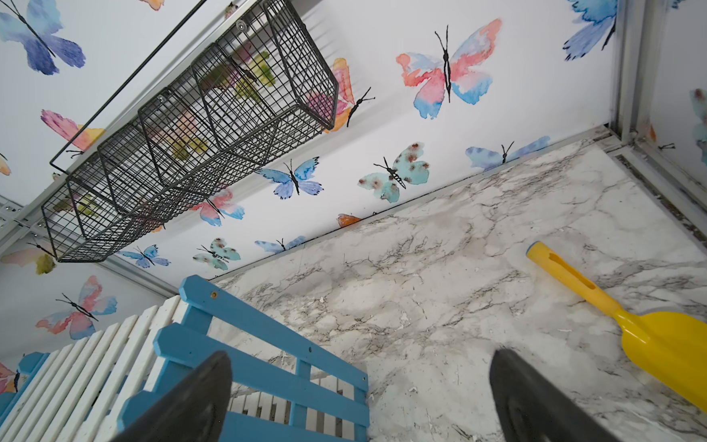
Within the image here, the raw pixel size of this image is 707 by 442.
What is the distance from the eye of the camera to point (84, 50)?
407 millimetres

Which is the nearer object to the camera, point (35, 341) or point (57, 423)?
point (57, 423)

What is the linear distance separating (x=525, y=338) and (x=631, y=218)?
19.6cm

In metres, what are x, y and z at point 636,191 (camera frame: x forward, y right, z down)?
(0.350, 0.370, -0.037)

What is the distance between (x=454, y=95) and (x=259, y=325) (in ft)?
1.363

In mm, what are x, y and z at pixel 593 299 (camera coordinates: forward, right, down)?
(300, 265, 81)

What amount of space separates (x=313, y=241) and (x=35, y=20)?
55.1cm

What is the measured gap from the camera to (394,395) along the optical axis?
0.368 meters

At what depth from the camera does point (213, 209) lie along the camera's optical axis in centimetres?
63.3

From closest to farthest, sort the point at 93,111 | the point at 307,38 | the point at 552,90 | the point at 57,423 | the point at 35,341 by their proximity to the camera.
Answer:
1. the point at 57,423
2. the point at 307,38
3. the point at 552,90
4. the point at 93,111
5. the point at 35,341

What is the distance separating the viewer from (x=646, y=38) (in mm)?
340

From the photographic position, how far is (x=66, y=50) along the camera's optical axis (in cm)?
40.8

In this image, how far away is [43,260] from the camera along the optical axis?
2.211ft

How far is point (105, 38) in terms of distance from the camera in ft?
1.294

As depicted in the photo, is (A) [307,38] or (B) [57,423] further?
(A) [307,38]

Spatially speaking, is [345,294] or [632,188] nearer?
[632,188]

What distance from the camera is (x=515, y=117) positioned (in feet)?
1.472

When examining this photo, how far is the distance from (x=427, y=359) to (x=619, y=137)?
44.3cm

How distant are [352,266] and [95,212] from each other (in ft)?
2.112

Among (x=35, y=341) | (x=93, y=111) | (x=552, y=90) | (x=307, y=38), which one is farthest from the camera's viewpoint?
(x=35, y=341)

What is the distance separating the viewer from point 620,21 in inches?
13.75

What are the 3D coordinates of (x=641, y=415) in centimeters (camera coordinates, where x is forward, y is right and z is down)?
(24.9, 26.2, 16.5)

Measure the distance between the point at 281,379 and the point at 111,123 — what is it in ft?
1.727
